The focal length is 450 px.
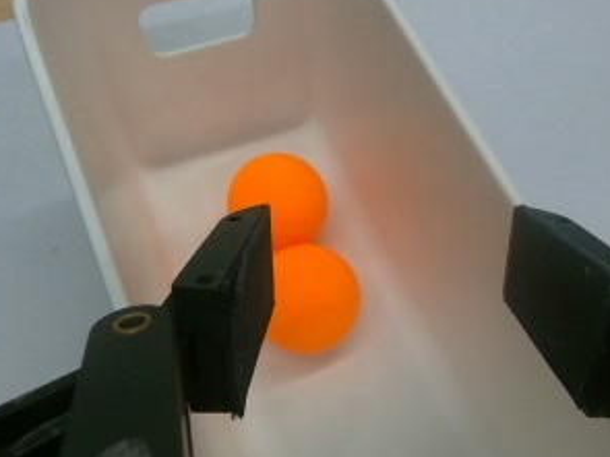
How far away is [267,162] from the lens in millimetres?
179

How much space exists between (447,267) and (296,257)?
55mm

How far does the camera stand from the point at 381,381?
181 mm

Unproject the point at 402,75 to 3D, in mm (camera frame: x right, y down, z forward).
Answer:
(30, -47, 137)

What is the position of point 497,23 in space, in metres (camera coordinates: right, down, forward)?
(0.118, -0.126, 0.266)

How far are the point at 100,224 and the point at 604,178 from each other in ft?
0.79

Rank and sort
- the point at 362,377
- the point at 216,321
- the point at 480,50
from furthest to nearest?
the point at 480,50
the point at 362,377
the point at 216,321

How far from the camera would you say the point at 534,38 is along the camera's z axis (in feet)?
0.86

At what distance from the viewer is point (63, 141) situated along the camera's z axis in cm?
10.9

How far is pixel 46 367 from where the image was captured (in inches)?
7.23

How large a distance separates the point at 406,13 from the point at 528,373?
222 mm

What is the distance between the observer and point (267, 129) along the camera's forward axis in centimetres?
21.8

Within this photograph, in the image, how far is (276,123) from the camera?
217 mm

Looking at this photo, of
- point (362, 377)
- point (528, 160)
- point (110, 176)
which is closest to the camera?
point (110, 176)

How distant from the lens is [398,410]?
177mm

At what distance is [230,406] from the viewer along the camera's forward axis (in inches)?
2.87

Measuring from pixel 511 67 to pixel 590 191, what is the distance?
0.09 metres

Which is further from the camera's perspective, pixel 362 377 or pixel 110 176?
pixel 362 377

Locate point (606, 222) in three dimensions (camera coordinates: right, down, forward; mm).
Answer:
(155, -3, 216)

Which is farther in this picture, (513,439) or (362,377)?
(362,377)

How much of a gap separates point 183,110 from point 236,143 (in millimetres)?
32

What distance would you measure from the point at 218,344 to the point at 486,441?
0.14 meters

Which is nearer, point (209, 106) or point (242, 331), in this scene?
point (242, 331)
